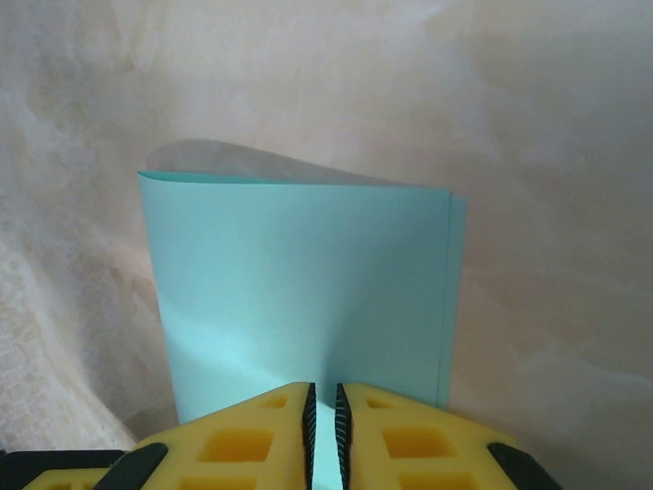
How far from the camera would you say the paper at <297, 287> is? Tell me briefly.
Depth: 9.2 cm.
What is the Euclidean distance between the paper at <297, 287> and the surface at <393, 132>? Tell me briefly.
approx 4.1 cm
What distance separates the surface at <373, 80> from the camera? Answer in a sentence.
It's about 7.0 cm away.
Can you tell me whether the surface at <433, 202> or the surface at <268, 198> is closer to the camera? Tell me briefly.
Looks like the surface at <433, 202>.
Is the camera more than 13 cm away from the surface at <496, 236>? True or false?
false
